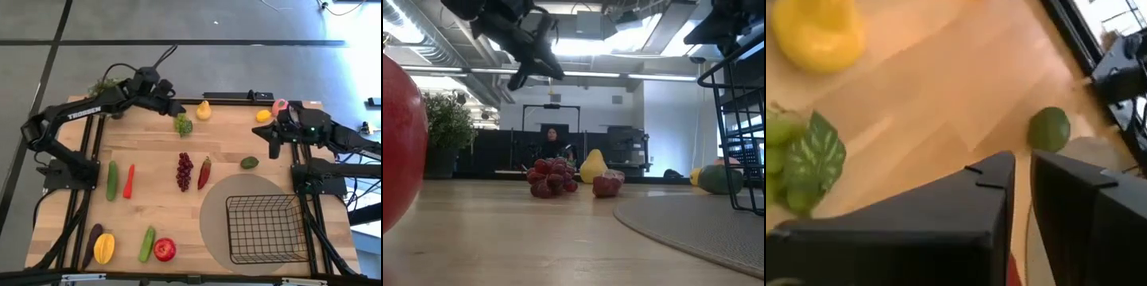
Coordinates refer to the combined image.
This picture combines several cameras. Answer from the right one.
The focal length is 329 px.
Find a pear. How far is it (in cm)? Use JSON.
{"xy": [817, 17], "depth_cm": 25.5}
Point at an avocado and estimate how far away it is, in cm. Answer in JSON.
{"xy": [1048, 128], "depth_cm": 44.8}
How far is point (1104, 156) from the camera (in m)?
0.621
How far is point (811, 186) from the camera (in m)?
0.241
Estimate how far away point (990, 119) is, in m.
0.441
